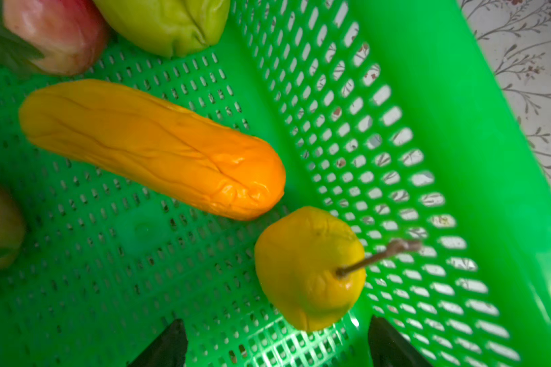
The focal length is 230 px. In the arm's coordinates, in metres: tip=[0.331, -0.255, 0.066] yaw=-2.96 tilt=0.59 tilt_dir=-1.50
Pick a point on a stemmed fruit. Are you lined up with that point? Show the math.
Stemmed fruit: at (307, 269)
Going straight down, the gripper lands at: (269, 299)
Error right in the image ≈ 0.013 m
Error up in the image ≈ 0.025 m
Image right, in the arm's axes = (cos(yaw), sin(yaw)) = (cos(-2.96), sin(-2.96)) = (-0.984, -0.181)
Image up, in the arm's axes = (-sin(yaw), cos(yaw)) = (0.181, -0.984)
Move = error right × image right + error up × image up = 0.013 × (-0.984, -0.181) + 0.025 × (0.181, -0.984) = (-0.008, -0.027) m
Target = tip + move = (0.331, -0.255) + (-0.008, -0.027) = (0.323, -0.282) m
Distance to move = √((-0.008)² + (-0.027)²) = 0.028 m
Lined up (within 0.02 m)? 0.028 ≥ 0.02, so no
